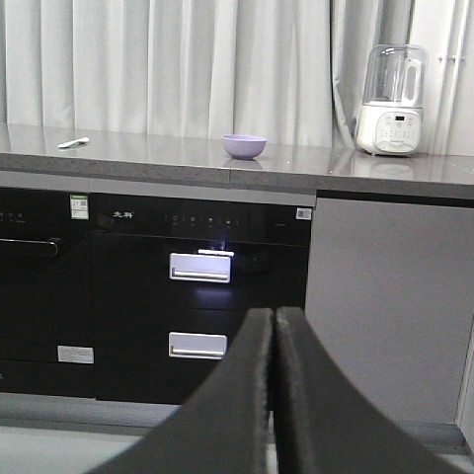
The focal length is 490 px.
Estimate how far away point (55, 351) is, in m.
1.427
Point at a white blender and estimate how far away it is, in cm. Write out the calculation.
Location: (391, 113)
Opposite edges: (385, 154), (398, 45)
Apparent span = √((398 − 385)² + (154 − 45)²) = 110 px
Physical span ≈ 36.4 cm
Depth = focal length × physical span / apparent span = 490 × 36.4 / 110 = 162.1 cm
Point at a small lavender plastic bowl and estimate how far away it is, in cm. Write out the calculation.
Location: (242, 147)
Opposite edges: (223, 147), (265, 147)
Apparent span = 265 − 223 = 42 px
Physical span ≈ 11.8 cm
Depth = focal length × physical span / apparent span = 490 × 11.8 / 42 = 137.7 cm
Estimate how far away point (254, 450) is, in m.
0.063
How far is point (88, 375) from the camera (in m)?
1.452
